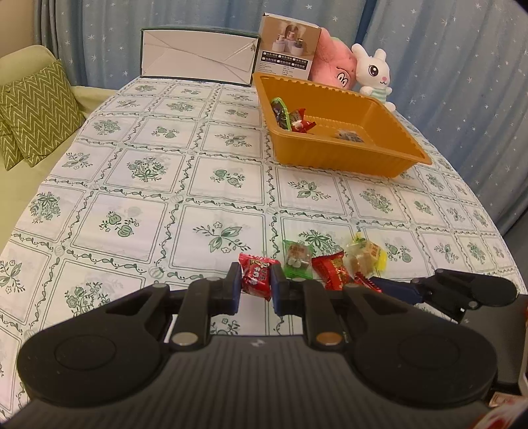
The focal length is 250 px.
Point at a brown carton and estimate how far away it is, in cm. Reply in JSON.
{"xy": [290, 43], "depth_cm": 47.1}
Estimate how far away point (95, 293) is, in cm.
16.0
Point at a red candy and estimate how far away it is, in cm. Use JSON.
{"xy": [256, 276], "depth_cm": 13.9}
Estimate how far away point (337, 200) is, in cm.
29.8
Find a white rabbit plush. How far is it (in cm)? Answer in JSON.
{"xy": [376, 73], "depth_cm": 49.2}
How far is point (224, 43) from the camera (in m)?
0.451
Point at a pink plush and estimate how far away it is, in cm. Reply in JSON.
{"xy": [333, 63], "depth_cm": 51.7}
